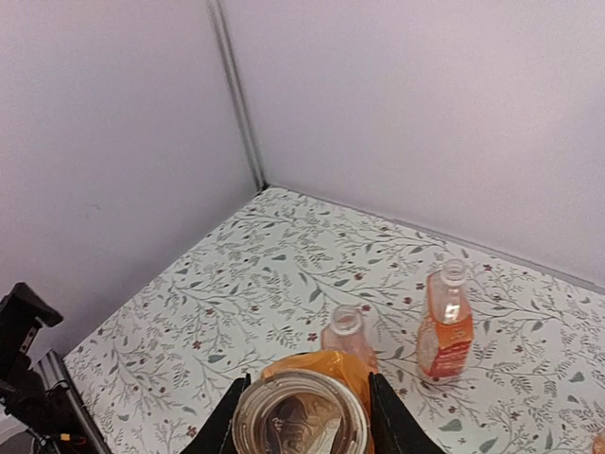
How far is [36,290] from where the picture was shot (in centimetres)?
50.2

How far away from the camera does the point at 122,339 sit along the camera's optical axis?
55.2 centimetres

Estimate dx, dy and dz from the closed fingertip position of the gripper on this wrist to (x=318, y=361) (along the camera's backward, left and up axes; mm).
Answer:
(2, -3, 11)

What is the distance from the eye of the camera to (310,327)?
1.721ft

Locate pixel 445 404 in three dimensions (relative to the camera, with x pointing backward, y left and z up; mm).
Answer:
(-374, -199, -251)

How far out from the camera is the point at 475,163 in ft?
1.69

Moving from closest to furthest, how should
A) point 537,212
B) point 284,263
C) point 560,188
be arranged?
point 560,188 → point 537,212 → point 284,263

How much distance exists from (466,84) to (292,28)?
360 millimetres

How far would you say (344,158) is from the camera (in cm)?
70.6

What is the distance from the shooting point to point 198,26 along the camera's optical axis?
0.63 metres

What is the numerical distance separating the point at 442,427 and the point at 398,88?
0.55 m

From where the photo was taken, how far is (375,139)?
0.62m

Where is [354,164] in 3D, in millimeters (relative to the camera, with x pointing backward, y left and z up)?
(-698, -111, 136)

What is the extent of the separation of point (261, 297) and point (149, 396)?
27.7 centimetres

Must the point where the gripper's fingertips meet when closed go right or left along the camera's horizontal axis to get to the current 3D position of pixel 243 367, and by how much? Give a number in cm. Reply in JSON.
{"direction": "left", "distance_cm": 9.9}

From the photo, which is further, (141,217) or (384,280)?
(141,217)

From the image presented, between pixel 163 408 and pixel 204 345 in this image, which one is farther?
pixel 204 345

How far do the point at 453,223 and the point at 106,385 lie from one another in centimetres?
75.4

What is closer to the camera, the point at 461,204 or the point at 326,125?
the point at 461,204

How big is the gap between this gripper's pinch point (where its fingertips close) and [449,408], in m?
0.40

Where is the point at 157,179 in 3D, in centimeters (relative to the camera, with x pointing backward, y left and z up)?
(-68.6, 33.8, 10.7)

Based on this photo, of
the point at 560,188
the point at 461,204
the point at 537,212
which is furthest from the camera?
the point at 461,204

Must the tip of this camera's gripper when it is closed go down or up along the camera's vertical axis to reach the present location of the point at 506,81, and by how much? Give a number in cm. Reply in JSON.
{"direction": "up", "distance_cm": 27.5}

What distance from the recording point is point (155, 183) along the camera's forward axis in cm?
68.4

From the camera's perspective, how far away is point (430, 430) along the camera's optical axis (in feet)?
1.15

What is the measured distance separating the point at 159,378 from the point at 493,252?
2.215 feet

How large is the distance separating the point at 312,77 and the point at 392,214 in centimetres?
35.0
